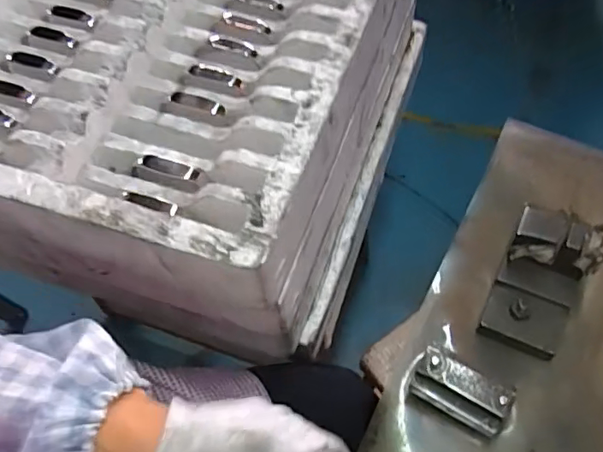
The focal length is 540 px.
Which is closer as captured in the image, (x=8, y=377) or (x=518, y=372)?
(x=8, y=377)

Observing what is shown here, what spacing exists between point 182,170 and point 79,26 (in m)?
0.205

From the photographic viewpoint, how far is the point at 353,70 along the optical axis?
473mm

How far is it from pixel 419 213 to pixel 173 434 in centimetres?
120.9

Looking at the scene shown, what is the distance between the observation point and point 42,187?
1.319 ft

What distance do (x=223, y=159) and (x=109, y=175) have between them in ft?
0.326

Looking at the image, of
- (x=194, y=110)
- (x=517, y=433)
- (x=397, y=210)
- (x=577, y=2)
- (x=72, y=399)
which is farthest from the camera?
(x=577, y=2)

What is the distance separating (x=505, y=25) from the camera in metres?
1.836

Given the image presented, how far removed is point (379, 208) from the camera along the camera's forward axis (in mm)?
1480

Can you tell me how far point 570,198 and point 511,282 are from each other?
0.126m

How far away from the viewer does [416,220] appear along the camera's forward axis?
1.449m

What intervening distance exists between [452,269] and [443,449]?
0.517 feet

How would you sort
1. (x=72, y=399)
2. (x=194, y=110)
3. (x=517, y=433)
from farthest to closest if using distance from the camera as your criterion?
(x=194, y=110) > (x=517, y=433) > (x=72, y=399)

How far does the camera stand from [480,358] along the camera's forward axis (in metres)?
0.450

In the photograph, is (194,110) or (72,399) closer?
(72,399)

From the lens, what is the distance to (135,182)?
43.7cm

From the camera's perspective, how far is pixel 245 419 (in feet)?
1.066

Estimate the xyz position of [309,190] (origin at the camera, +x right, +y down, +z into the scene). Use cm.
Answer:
(0.6, -2.8, 42.5)

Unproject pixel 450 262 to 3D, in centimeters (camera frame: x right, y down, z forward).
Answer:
(13.7, 3.3, 49.6)

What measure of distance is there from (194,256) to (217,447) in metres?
0.125

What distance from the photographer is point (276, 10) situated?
21.15 inches

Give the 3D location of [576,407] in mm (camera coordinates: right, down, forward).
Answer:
(216, 143, 418)

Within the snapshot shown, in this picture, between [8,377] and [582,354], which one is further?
[582,354]
